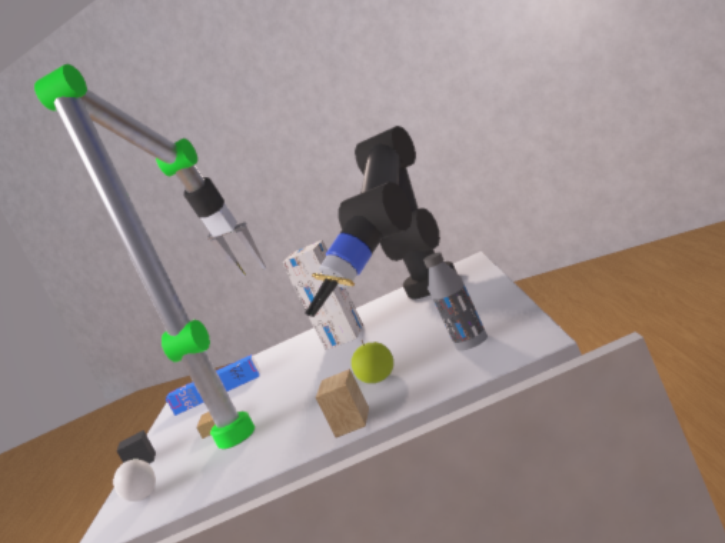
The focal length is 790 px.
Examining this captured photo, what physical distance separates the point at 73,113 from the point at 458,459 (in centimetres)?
84.9

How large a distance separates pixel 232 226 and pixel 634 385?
3.240ft

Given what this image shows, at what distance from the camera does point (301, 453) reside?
45.80 inches

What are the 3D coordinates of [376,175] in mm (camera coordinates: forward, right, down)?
(1510, 27, -186)

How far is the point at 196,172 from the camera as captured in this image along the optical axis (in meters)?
1.52

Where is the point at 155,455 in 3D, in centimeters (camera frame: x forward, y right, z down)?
(147.3, -39.2, 34.7)

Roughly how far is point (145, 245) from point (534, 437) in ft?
2.48

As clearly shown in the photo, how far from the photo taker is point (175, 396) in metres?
1.67

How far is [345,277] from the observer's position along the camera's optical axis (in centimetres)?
135.8

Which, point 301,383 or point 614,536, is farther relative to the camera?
point 301,383

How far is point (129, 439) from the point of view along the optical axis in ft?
4.80

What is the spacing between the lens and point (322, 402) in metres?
1.15

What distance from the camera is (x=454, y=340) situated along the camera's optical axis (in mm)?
1275

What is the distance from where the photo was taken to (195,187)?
1525 millimetres

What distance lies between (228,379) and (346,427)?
58.0cm

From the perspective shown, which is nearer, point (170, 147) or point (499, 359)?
point (499, 359)

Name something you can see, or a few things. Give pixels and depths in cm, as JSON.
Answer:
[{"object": "bottle", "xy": [454, 305], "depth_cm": 124.7}, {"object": "block", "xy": [136, 449], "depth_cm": 143.4}, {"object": "box", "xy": [229, 377], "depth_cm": 166.9}]
